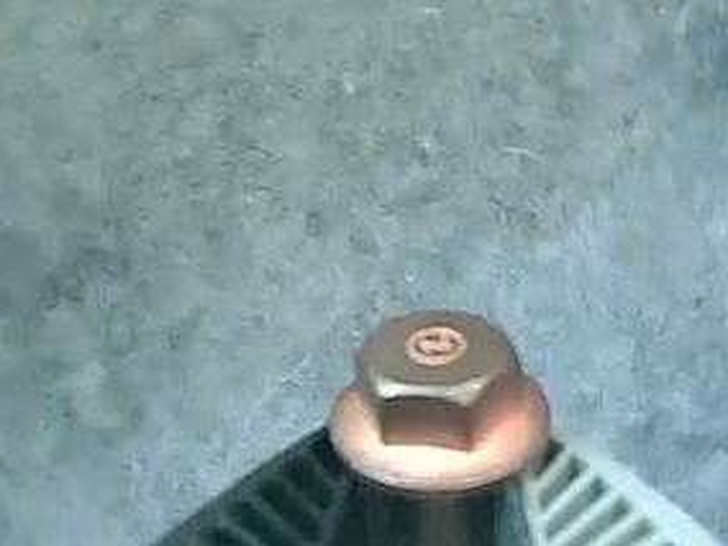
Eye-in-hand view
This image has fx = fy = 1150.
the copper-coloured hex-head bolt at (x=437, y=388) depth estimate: 11.4 cm.
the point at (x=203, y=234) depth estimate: 28.0 cm.
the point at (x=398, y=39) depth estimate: 26.4 cm.
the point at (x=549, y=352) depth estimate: 25.7 cm.
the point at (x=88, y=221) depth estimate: 28.8 cm.
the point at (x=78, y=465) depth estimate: 29.1 cm.
